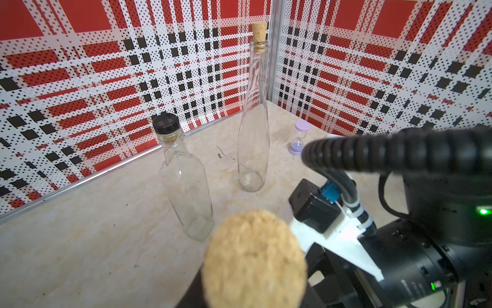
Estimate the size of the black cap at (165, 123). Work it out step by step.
True size ~ 2.8 cm
Edges: (154, 128), (177, 118)
Apparent size = sqrt((177 - 154)**2 + (128 - 118)**2) = 25 px
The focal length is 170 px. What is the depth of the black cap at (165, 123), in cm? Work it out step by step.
Depth = focal length * true size / apparent size = 170 * 2.8 / 25 = 19.0 cm
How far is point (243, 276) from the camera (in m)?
0.061
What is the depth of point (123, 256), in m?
0.343
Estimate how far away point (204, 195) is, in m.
0.299
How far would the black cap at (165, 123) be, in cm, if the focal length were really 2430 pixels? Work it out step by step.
Depth = focal length * true size / apparent size = 2430 * 2.8 / 25 = 272.2 cm
